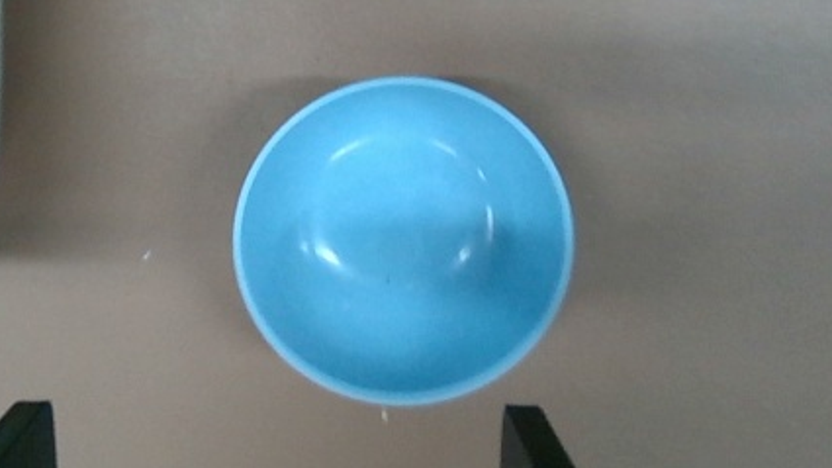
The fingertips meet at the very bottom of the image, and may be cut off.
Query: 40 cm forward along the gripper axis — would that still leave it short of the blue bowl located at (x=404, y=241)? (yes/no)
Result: no
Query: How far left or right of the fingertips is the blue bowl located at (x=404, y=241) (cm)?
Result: 4.5 cm right
